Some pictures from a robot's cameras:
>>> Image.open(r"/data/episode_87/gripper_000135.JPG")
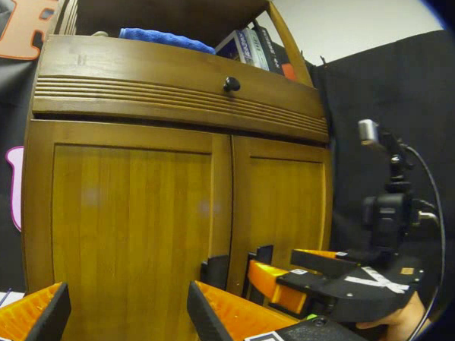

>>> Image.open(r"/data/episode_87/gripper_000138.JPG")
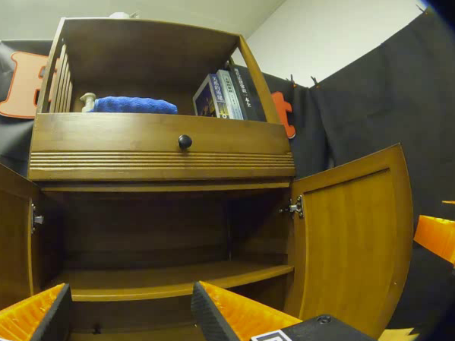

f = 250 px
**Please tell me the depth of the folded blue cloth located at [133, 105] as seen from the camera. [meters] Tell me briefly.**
Approximately 0.443m.

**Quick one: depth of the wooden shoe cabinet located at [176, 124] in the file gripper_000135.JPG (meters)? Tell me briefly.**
0.309m or so.

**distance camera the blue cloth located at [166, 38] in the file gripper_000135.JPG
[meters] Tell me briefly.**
0.346m or so.

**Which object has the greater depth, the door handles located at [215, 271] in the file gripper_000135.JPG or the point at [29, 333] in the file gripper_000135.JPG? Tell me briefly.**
Farther: the door handles located at [215, 271] in the file gripper_000135.JPG

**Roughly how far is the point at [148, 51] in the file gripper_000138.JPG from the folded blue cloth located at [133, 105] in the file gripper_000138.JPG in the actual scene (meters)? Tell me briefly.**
The distance is about 0.357m.

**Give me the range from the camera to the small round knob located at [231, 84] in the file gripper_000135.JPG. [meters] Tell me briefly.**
About 0.347m.

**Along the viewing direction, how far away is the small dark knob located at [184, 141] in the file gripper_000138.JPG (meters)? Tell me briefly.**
Close to 0.423m.

